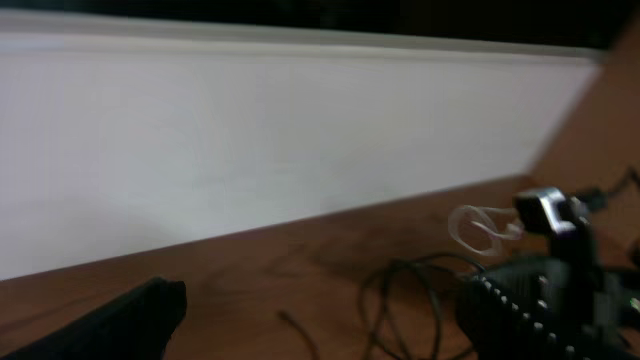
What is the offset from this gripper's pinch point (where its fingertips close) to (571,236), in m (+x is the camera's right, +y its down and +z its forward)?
(0.230, 0.018, 0.201)

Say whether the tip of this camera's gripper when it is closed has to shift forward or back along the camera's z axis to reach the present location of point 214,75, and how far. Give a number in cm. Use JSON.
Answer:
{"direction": "forward", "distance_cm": 34.2}

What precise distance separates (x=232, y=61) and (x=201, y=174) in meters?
0.191

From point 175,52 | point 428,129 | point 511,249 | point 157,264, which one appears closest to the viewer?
point 175,52

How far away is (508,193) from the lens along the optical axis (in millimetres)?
940

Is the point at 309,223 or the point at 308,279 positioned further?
the point at 309,223

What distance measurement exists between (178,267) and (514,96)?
0.812m

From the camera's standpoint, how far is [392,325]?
55.6 centimetres

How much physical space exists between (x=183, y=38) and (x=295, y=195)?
347mm

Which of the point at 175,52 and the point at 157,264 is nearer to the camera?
the point at 175,52

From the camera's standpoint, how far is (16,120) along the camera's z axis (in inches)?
14.67

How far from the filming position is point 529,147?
95.5 centimetres

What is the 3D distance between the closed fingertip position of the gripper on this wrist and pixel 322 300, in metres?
0.506

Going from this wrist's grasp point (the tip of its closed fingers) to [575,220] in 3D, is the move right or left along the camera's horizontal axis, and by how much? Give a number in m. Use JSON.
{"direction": "right", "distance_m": 0.236}

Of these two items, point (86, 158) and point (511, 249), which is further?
point (511, 249)

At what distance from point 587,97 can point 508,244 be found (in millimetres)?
473

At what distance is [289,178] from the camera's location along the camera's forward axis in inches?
24.29

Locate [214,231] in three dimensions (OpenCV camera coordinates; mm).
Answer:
(-207, 98, 621)

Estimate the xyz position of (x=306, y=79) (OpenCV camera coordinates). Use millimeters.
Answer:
(-25, -155, 501)

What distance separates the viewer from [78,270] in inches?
20.77

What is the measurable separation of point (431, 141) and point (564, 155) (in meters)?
0.501

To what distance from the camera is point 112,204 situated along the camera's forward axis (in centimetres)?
49.3

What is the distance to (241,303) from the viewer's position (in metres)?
0.536

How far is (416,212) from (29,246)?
0.741m

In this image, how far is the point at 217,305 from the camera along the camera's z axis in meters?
0.526

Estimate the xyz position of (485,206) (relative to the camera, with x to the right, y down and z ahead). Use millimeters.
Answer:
(439, 71, 871)

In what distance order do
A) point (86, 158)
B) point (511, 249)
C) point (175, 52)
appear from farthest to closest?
point (511, 249), point (86, 158), point (175, 52)
